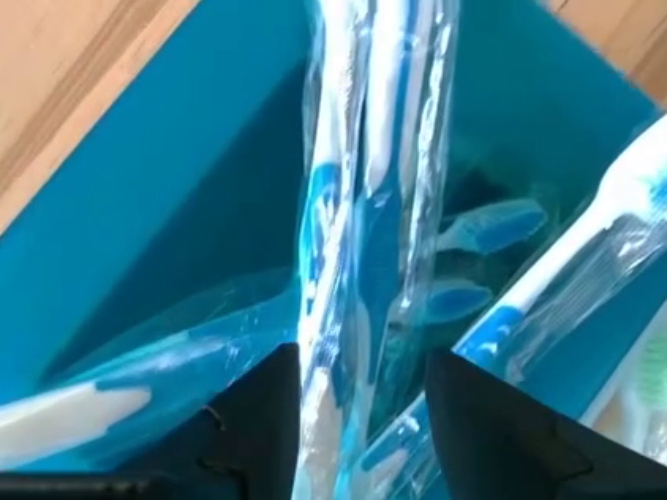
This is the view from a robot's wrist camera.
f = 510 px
### Would pushing the toothbrushes located at (x=645, y=174) toward the gripper mean moving it rightward in the camera's view?
No.

### Sweeping right in the camera image, does the gripper travel toward or away from the toothbrushes located at (x=645, y=174)?
Toward.

